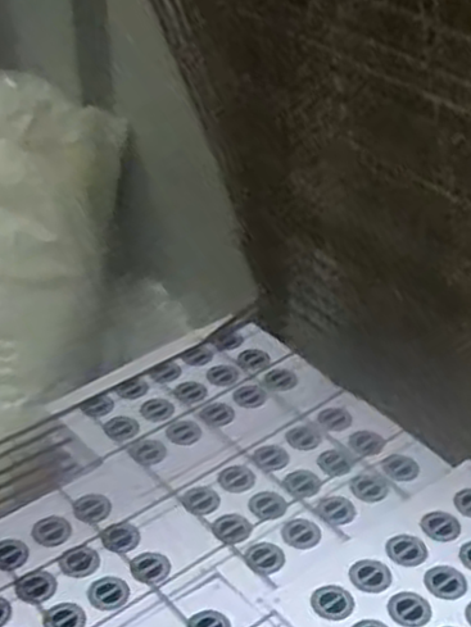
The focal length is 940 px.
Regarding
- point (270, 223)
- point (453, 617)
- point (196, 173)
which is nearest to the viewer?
point (453, 617)

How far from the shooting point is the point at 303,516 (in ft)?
3.551

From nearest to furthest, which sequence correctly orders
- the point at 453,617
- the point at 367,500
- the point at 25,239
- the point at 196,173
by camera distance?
the point at 453,617 < the point at 367,500 < the point at 25,239 < the point at 196,173

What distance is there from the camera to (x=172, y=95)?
163.9cm

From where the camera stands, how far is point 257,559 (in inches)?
40.52

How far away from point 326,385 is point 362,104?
1.430ft

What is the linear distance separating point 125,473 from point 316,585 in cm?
28.5

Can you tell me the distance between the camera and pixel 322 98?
1.001 metres

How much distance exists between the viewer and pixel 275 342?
1.346 meters

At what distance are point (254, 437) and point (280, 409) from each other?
65mm

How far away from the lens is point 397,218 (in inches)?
42.17

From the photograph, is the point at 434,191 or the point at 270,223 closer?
the point at 434,191

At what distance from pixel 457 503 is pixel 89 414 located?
1.576ft

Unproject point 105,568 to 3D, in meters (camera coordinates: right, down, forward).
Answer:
(-0.144, 0.283, 1.016)

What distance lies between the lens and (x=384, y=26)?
87.3cm

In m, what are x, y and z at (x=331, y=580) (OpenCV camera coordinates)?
(0.104, 0.288, 0.996)

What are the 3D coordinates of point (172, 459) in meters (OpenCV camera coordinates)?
(-0.079, 0.183, 1.163)

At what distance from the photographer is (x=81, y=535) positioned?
1.048 meters

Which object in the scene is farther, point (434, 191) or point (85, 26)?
point (85, 26)

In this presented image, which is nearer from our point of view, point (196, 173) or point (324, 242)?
point (324, 242)

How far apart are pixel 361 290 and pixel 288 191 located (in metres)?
0.155

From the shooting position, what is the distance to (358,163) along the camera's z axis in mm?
1053

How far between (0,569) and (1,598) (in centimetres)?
3.6
